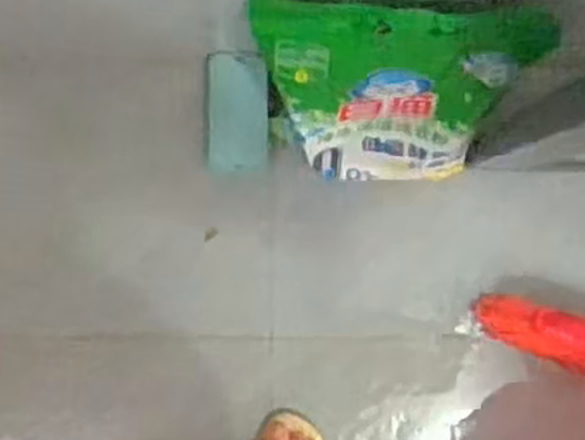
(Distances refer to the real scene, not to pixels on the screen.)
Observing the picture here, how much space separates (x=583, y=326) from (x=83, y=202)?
1.924 ft

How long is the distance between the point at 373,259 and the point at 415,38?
0.367 meters

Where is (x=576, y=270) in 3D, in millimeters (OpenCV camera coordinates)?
(348, 62, 1176)

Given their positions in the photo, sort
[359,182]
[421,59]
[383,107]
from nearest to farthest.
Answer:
1. [421,59]
2. [383,107]
3. [359,182]

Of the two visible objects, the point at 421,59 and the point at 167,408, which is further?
the point at 167,408

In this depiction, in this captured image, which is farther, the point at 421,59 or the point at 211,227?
the point at 211,227

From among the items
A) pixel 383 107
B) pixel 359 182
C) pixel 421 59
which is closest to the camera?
pixel 421 59

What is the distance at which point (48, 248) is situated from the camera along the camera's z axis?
1175 mm

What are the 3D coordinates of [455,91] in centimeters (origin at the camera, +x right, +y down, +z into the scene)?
(15.7, -12.4, 93.0)

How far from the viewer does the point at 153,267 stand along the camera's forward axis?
1.178 meters

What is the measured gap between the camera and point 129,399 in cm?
119.8

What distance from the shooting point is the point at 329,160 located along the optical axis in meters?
1.070

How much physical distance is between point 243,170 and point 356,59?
0.279 metres

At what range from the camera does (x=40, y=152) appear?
1.153m

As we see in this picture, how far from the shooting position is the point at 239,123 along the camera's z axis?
1121 millimetres

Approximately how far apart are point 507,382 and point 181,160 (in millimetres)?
479

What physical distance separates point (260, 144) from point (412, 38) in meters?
0.309

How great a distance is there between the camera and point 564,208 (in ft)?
3.772

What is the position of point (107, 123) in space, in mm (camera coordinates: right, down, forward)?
(-213, -112, 1145)

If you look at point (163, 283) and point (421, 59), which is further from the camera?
point (163, 283)

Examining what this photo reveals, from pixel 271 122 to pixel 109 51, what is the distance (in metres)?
0.199

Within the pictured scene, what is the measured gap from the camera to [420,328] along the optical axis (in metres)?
1.173

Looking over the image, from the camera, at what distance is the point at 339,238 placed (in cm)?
115.4
